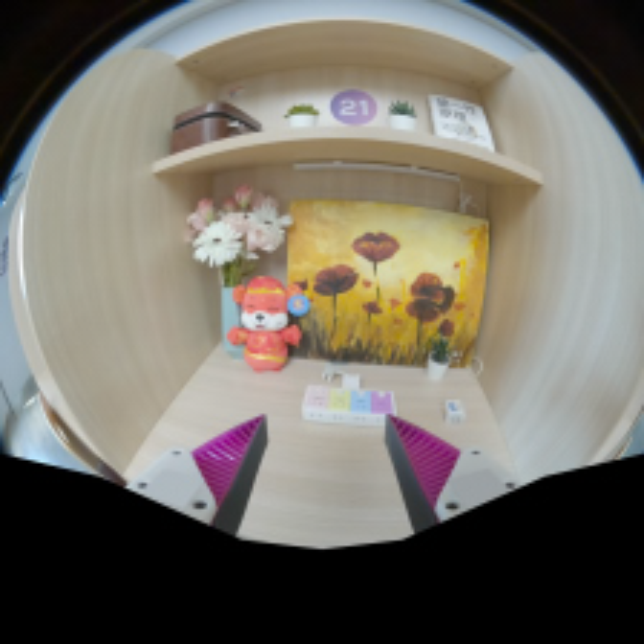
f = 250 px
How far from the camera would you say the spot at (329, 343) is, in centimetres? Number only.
63.5
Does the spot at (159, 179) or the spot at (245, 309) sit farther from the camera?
spot at (245, 309)
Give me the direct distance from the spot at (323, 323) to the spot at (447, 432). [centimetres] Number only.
38.6
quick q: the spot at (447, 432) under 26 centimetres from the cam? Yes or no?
no
